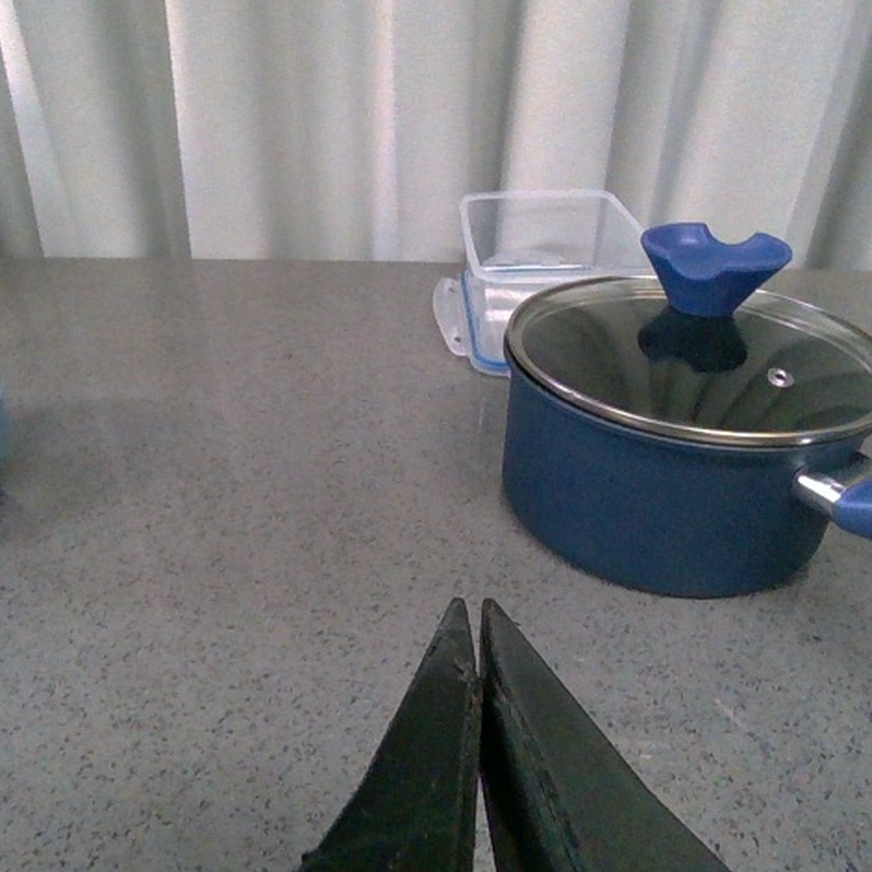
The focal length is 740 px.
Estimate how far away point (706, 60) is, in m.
0.627
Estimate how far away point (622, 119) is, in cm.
65.6
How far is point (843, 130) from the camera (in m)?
0.665
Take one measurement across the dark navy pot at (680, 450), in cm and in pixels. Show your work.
Physical span ≈ 16.5 cm
Edge pixels: (687, 225), (766, 587)
Apparent span = √((766 - 687)² + (587 - 225)²) = 371 px
